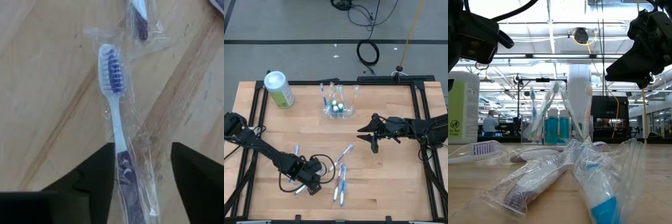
Measured only along the gripper's pointing direction, how far away from the fingertips is the purple-and-white toothbrush seen at (117, 112)? Reply in plain English.
Still 23 millimetres.
Is the gripper pointing at the purple-and-white toothbrush seen at (117, 112) tightly enough, meaning within 30 millimetres?
Yes.
